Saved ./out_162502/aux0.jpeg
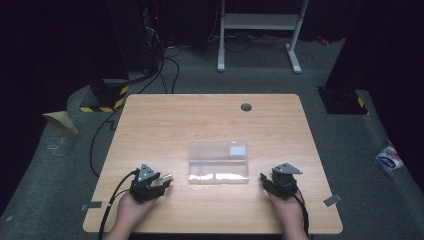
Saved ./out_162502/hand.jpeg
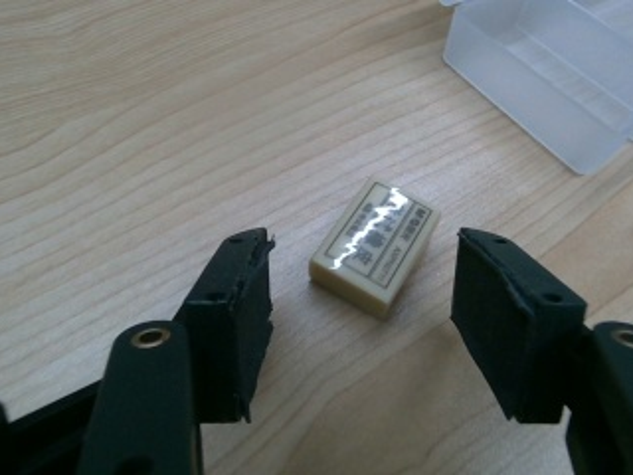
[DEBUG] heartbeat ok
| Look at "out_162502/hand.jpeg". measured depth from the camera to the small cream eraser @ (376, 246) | 110 mm |
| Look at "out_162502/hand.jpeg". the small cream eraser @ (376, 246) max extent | 33 mm |
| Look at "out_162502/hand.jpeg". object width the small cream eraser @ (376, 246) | 23 mm |
